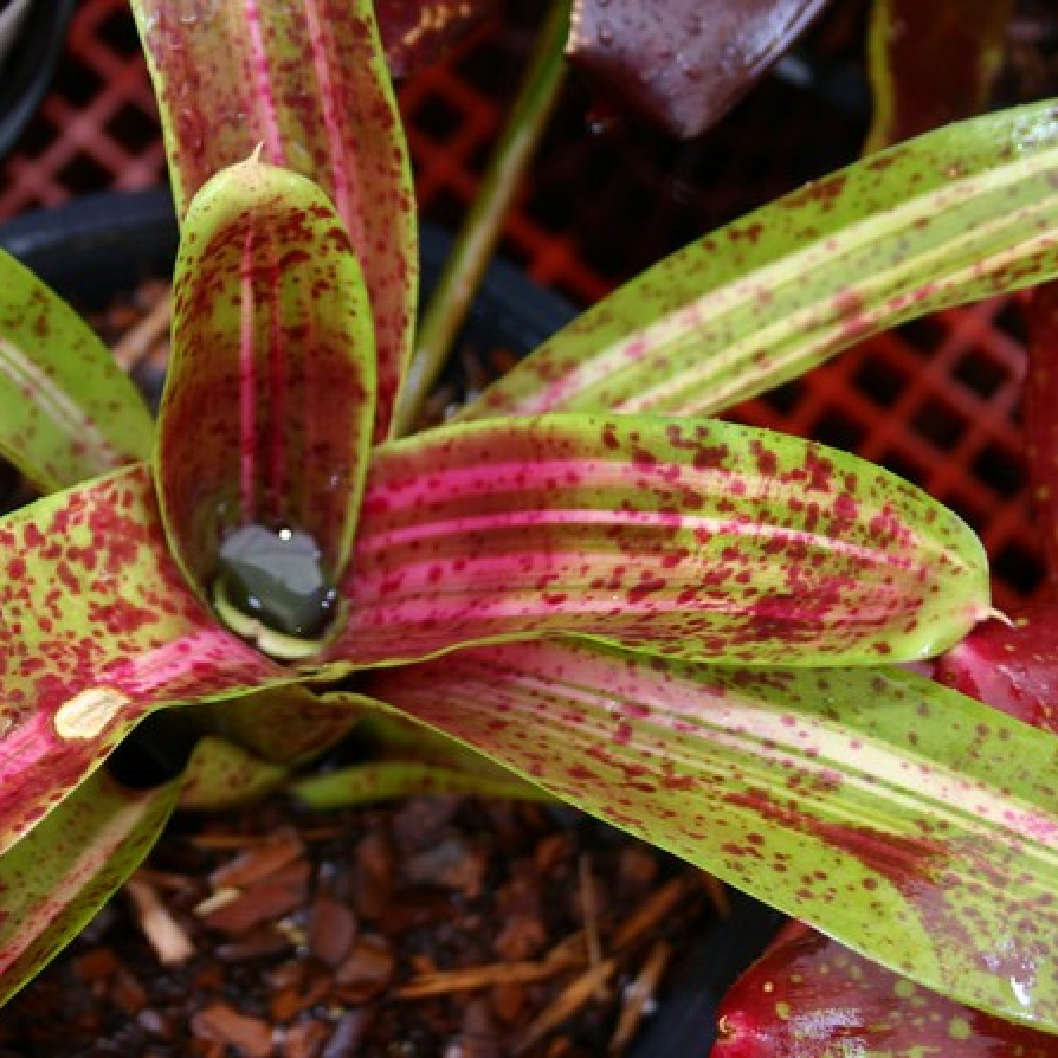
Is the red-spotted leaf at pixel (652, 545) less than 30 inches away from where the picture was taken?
Yes.
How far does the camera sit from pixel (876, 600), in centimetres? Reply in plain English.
In this image, the depth of pixel (876, 600) is roughly 27.4 centimetres.
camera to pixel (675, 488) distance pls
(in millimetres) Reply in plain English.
Pixel (675, 488) sits 268 millimetres from the camera.
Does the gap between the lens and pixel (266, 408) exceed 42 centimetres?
No.
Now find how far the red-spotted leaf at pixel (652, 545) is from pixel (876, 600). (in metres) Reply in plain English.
The vector from pixel (876, 600) to the red-spotted leaf at pixel (652, 545) has a length of 0.029 metres.
